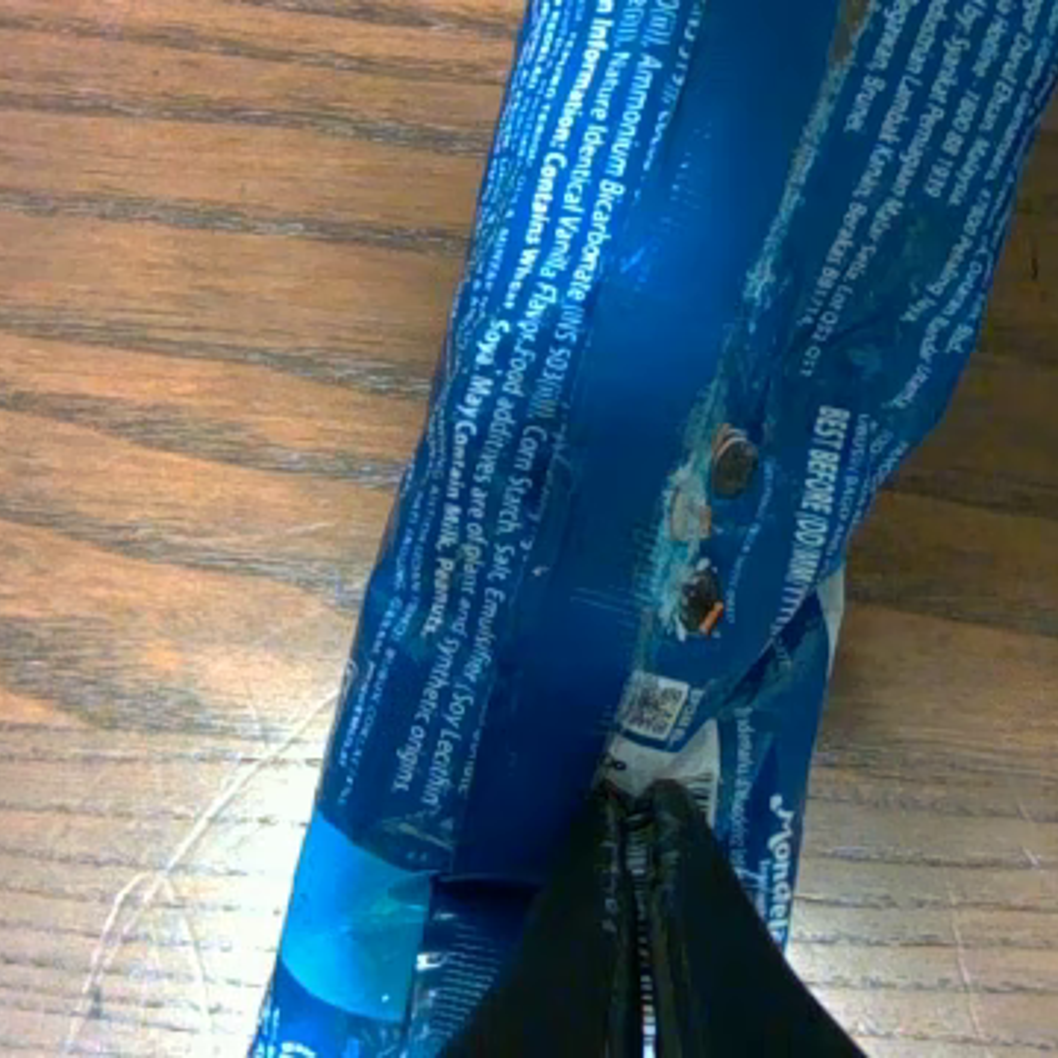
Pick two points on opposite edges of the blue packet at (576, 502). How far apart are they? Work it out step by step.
Physical span ~ 4.1 cm
Endpoints: (416, 458), (835, 574)
Span in pixels = sqrt((835 - 416)**2 + (574 - 458)**2) = 435 px
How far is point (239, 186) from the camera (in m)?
0.113
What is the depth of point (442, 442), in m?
0.088
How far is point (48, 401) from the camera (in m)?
0.115
